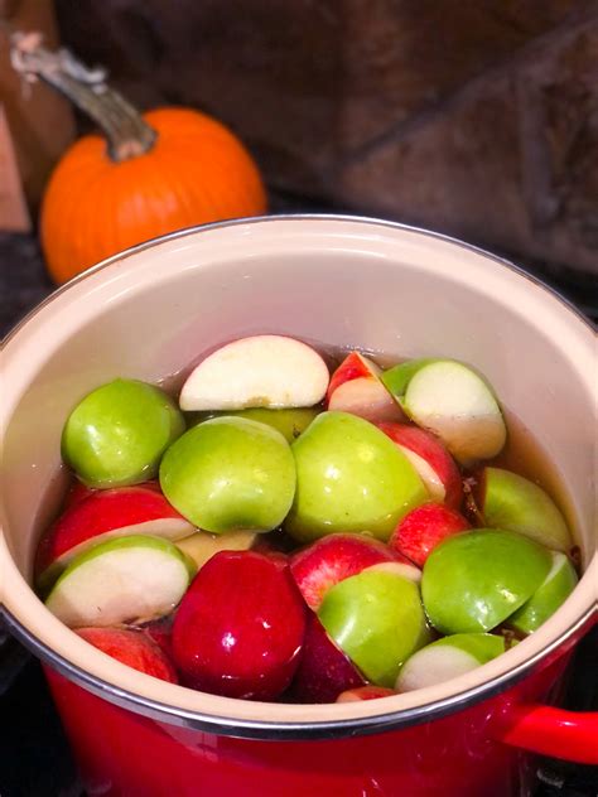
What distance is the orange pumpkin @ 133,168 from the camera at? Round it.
around 109 cm
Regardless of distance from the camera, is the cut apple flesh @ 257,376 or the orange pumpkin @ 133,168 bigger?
the orange pumpkin
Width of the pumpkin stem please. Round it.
around 3 cm
